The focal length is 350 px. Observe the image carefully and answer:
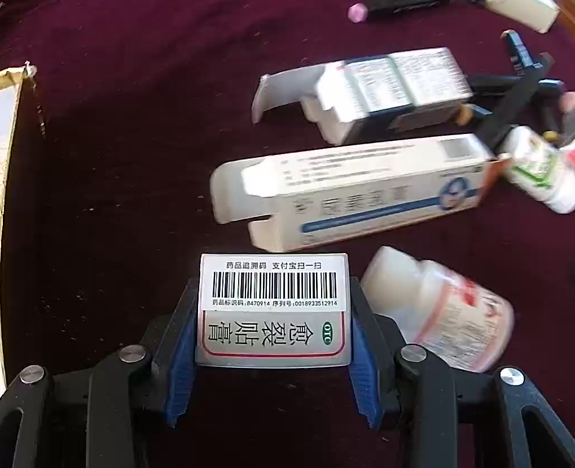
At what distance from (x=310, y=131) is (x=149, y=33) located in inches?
5.53

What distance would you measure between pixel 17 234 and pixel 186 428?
102mm

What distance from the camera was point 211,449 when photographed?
11.0cm

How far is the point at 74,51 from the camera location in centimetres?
18.8

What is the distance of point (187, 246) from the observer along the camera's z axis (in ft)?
0.47

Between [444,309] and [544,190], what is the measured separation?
11.5 centimetres

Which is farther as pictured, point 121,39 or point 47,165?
point 121,39

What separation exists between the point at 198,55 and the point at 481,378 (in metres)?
0.22

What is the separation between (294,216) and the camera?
0.14 metres

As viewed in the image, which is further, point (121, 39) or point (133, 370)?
point (121, 39)

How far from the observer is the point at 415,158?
0.463 ft

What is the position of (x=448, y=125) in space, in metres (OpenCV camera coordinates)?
(0.099, -0.063, 0.188)

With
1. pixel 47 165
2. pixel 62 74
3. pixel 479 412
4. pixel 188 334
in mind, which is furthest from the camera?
pixel 62 74

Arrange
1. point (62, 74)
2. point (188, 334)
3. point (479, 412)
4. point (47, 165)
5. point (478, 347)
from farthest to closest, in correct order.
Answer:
point (62, 74), point (47, 165), point (478, 347), point (188, 334), point (479, 412)

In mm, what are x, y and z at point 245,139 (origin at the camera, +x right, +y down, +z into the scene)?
(-21, -47, 168)

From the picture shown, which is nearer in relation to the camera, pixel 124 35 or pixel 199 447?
pixel 199 447

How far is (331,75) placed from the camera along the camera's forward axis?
156 mm

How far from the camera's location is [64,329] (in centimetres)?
12.0

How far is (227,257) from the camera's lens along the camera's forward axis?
10.1cm

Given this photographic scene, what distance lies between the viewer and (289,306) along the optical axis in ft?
0.32

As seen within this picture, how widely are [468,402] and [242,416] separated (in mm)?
81

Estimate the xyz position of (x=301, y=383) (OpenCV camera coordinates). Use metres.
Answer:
(0.006, 0.057, 0.125)

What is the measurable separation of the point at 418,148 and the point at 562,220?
128mm
